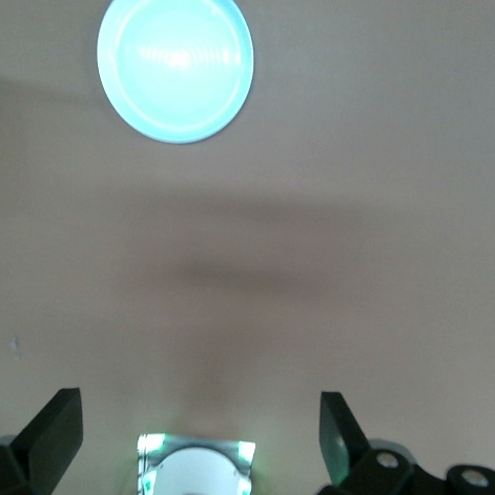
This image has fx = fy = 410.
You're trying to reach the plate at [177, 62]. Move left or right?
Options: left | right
left
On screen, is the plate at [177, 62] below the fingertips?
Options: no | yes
no
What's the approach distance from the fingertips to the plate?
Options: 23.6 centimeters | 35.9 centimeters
35.9 centimeters
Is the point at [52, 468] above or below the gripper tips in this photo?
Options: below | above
below
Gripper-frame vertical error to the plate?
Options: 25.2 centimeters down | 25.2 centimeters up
25.2 centimeters up
